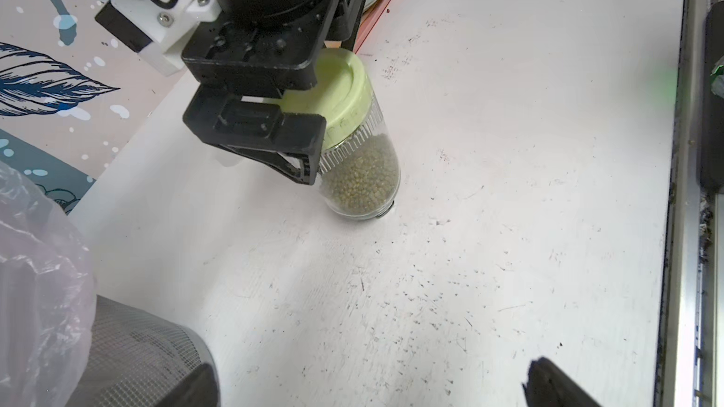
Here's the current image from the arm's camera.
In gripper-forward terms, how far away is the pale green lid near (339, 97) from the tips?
About 15.6 centimetres.
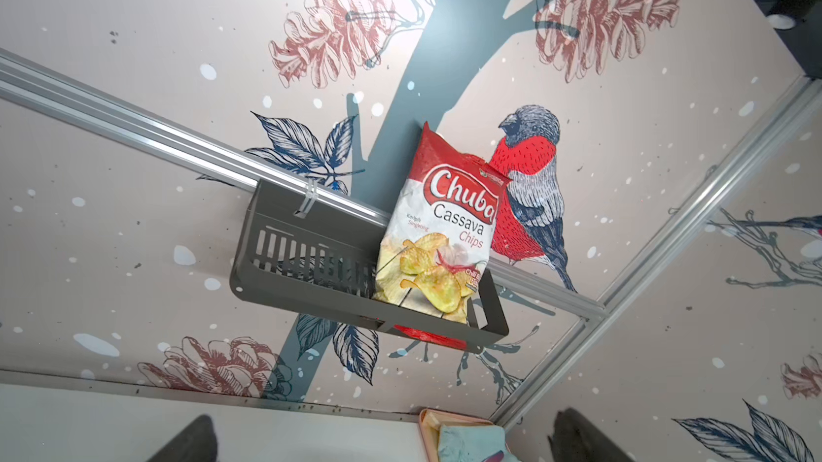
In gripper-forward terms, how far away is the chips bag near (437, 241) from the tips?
About 35.7 centimetres.
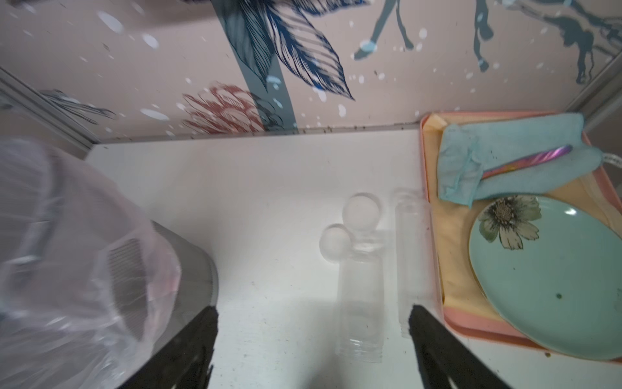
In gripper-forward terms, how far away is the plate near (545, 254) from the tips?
About 18.4 centimetres.
